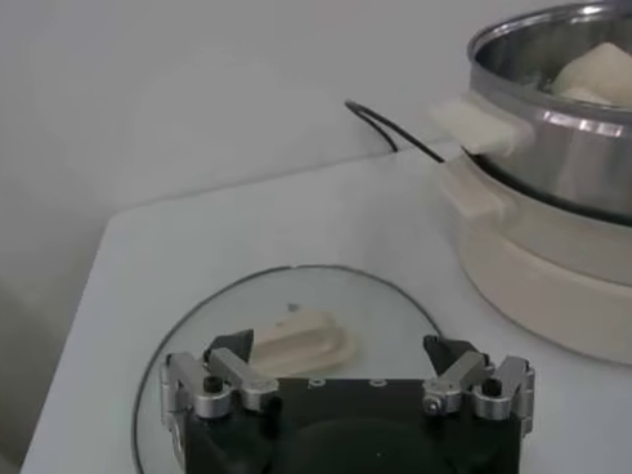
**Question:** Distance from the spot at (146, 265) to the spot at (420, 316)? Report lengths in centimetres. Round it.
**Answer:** 33 centimetres

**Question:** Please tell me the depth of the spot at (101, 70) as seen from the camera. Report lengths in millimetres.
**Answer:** 532 millimetres

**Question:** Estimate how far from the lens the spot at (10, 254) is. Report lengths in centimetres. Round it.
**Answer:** 64 centimetres

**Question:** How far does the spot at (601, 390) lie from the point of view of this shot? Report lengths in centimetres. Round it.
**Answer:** 34 centimetres

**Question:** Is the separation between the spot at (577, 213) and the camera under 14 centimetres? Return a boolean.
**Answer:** false

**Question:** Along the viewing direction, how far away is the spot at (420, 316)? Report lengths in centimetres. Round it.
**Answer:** 41 centimetres

